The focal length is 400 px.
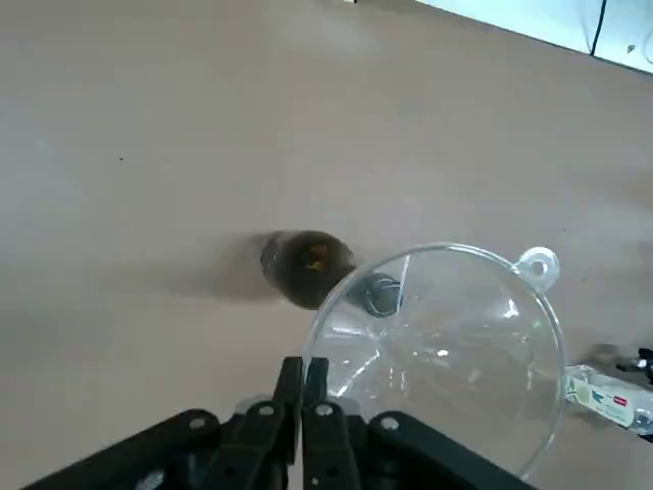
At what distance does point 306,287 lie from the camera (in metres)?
0.387

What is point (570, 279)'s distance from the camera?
68.9 centimetres

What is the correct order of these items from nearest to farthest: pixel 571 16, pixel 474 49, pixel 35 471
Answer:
1. pixel 35 471
2. pixel 474 49
3. pixel 571 16

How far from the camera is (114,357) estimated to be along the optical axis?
484mm

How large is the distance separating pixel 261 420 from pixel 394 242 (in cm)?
49.9

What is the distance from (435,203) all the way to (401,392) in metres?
0.469

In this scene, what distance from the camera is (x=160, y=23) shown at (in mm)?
482

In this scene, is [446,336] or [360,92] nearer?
[446,336]

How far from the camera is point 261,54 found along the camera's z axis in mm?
519

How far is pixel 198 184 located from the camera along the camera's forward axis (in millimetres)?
503

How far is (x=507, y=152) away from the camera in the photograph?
0.639 metres

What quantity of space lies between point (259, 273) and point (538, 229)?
0.469 metres

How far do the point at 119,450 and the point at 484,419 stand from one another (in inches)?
6.24

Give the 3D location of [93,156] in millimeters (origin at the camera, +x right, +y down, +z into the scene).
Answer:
(-280, -112, 468)

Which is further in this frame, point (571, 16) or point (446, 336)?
point (571, 16)

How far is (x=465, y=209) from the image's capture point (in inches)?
24.43

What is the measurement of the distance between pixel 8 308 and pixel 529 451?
532mm

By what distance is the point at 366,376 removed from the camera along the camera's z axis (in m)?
0.170

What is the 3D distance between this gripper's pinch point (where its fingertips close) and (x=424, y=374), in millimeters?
57

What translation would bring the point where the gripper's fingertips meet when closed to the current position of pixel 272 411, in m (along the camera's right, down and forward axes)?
(-0.007, -0.006, -0.046)

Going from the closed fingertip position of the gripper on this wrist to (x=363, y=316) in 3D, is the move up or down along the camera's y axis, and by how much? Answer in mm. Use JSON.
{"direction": "up", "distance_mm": 23}

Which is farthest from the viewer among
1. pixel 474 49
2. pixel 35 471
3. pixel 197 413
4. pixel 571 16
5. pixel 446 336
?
pixel 571 16

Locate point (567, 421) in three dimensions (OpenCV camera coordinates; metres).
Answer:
(0.428, 0.305, 0.701)

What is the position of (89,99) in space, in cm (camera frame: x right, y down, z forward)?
(-28.2, -17.9, 46.4)

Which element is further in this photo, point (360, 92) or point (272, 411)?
point (360, 92)

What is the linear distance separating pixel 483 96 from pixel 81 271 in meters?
0.621

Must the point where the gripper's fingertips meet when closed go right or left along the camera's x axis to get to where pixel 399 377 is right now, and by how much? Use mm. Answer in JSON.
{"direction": "right", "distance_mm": 40}
